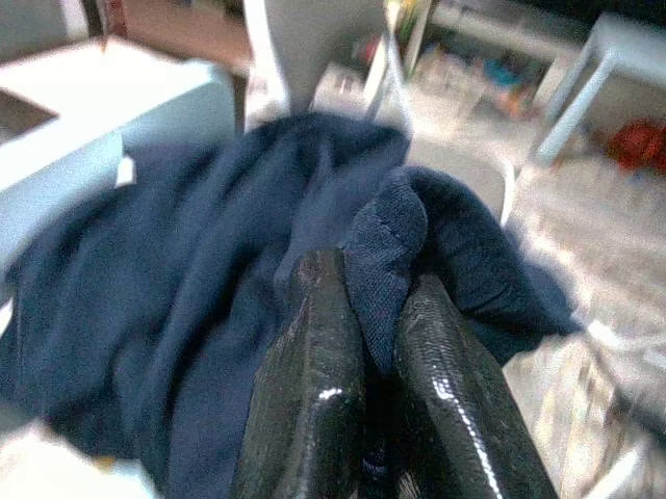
closer to viewer the spot at pixel <134, 274> vs the spot at pixel <341, 248> = The spot at pixel <341, 248>
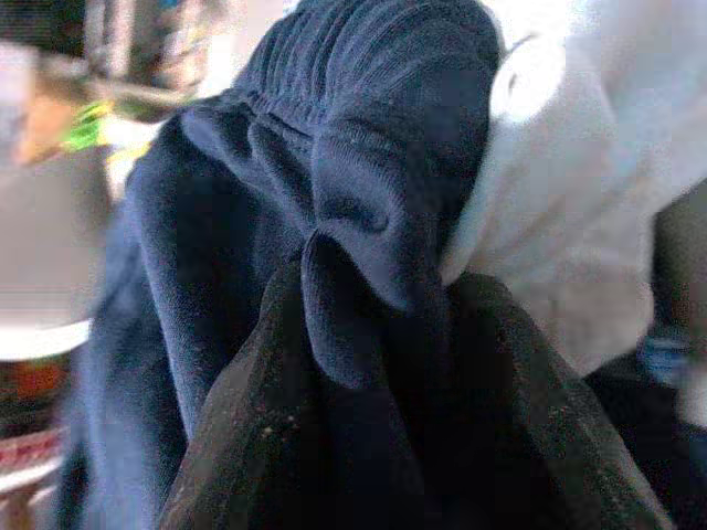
closer to viewer the spot at pixel <164, 253> vs the navy garment seen at <366, 221> = The navy garment seen at <366, 221>
